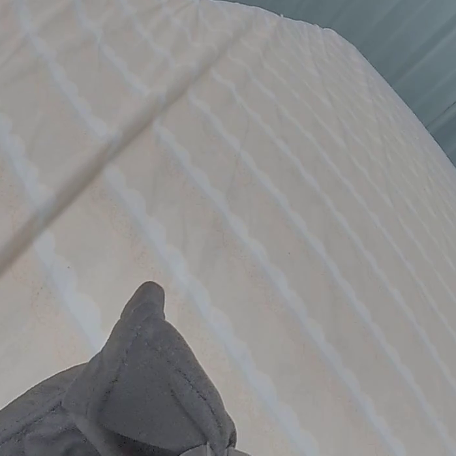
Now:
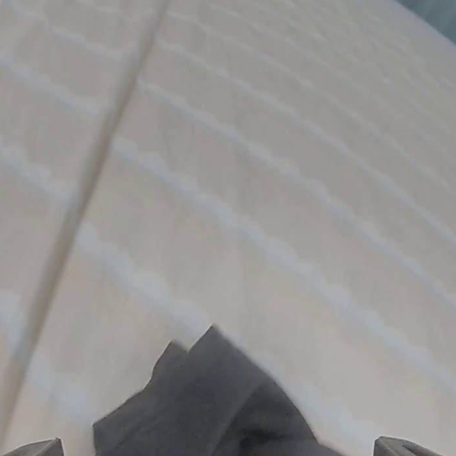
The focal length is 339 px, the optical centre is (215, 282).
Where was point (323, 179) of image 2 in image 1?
[288, 269]
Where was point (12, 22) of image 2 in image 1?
[70, 25]
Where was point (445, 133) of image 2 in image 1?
[426, 264]
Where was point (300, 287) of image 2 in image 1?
[225, 362]
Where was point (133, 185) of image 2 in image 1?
[107, 214]
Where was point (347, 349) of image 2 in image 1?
[251, 436]
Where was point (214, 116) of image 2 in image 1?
[209, 179]
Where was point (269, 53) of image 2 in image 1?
[286, 140]
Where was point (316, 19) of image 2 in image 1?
[343, 124]
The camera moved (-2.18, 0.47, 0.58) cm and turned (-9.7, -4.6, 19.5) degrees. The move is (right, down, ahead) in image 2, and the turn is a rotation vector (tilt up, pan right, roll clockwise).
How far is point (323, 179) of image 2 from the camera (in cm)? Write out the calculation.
In image 1: (288, 269)
Lens distortion: too large to triangulate
Depth: about 28.6 cm
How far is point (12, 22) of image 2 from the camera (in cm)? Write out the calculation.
In image 1: (70, 25)
Lens distortion: too large to triangulate
Depth: about 27.8 cm
